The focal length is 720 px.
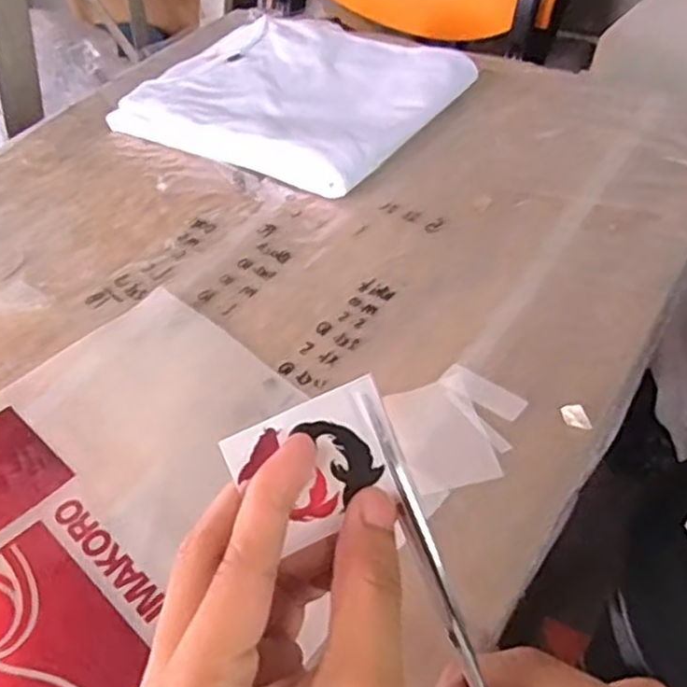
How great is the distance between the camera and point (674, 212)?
0.525m

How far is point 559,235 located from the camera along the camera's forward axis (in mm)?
515

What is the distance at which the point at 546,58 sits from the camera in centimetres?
118.8

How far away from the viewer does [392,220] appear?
1.769 feet

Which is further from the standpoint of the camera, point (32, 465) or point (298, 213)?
point (298, 213)

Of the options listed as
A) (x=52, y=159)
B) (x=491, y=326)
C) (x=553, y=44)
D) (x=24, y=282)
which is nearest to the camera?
(x=491, y=326)

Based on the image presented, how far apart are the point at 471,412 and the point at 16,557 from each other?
10.01 inches

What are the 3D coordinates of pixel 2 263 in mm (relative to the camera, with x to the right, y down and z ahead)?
(-253, -59, 524)

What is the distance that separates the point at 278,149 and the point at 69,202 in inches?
6.88

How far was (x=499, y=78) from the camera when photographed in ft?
2.249

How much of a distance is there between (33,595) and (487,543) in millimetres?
225

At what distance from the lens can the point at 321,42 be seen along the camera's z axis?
71.0 cm

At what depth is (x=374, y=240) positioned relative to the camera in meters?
0.524

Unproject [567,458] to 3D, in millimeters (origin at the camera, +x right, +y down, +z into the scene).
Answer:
(117, 61, 386)

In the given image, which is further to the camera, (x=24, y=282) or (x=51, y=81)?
(x=51, y=81)

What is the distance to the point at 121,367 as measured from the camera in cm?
44.2

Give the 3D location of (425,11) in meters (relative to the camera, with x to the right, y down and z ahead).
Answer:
(0.135, -0.553, 1.224)

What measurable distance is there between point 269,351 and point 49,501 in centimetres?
15.7

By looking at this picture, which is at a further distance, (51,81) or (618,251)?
(51,81)

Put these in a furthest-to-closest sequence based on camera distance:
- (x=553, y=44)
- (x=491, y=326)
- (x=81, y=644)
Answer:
(x=553, y=44) → (x=491, y=326) → (x=81, y=644)

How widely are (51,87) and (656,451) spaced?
47.96 inches

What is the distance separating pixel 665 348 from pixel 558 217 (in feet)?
1.353

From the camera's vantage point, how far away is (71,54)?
129.9 cm
